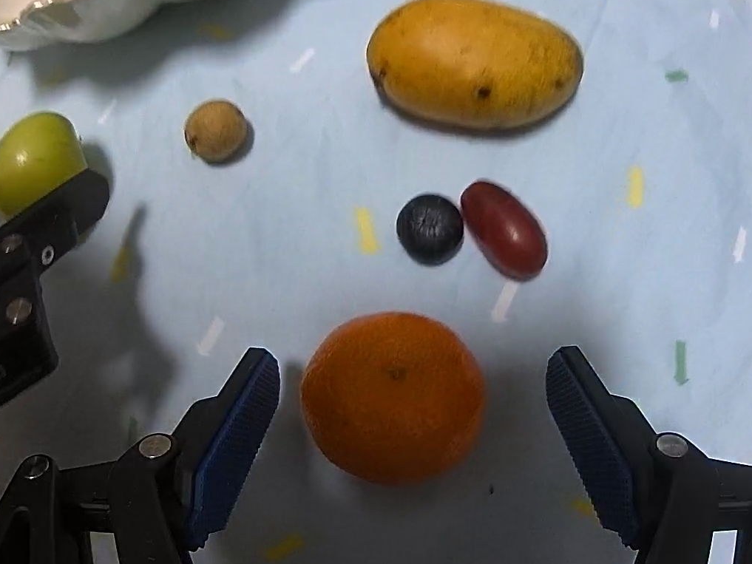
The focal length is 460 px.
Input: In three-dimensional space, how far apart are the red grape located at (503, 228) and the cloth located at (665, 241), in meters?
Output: Straight line: 0.062 m.
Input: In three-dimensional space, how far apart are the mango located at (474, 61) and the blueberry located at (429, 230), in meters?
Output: Straight line: 0.054 m.
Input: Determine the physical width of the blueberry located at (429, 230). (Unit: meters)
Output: About 0.021 m across.
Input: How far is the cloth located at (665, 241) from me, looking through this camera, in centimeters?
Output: Its depth is about 14.3 cm.
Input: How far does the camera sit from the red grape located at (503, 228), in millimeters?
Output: Close to 133 mm.
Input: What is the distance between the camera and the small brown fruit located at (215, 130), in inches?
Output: The small brown fruit located at (215, 130) sits about 5.7 in away.
